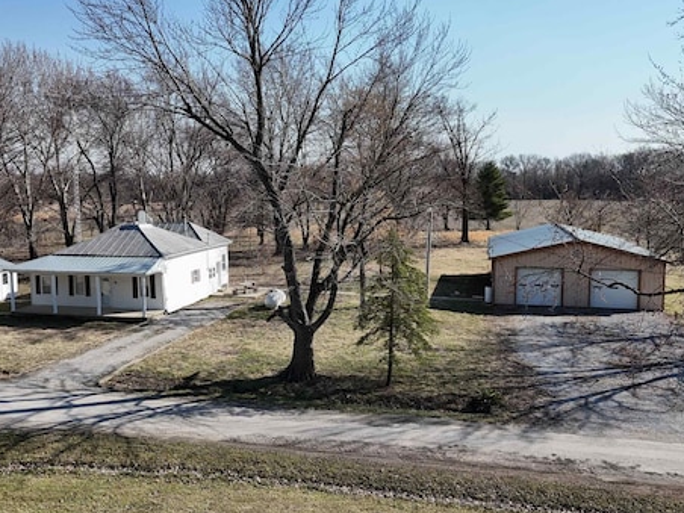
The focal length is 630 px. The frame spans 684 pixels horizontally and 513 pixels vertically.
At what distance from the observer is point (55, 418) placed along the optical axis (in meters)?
13.0

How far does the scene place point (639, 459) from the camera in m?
11.6

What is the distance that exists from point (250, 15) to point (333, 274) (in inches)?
247

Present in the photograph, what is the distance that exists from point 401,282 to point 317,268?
2373 millimetres

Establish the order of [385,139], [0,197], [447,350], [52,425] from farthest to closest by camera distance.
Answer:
[0,197] → [447,350] → [385,139] → [52,425]

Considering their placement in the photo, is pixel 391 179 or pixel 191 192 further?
pixel 191 192

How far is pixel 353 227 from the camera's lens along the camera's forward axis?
1663 cm

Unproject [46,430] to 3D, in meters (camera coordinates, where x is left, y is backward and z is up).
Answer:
(5.91, -12.17, -3.48)

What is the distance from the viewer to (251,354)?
63.4 ft

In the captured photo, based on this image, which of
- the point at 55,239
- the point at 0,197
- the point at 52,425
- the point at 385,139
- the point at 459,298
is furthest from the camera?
the point at 55,239

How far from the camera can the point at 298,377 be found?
53.5ft

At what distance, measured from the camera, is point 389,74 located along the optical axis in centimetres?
1536

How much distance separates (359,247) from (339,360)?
4704 mm

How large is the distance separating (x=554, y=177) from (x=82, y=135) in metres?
56.6

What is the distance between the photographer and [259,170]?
48.8 feet

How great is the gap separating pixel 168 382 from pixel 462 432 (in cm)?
776

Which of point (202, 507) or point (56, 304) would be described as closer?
point (202, 507)

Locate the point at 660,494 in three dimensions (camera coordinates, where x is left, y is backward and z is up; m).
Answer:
(-4.83, -10.03, -3.62)

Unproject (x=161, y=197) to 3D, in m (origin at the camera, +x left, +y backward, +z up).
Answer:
(13.35, -45.67, 4.36)

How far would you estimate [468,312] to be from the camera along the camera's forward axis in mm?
27334

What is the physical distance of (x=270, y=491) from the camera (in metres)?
9.80

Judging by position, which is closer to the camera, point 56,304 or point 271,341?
point 271,341

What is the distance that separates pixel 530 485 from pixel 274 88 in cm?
1080
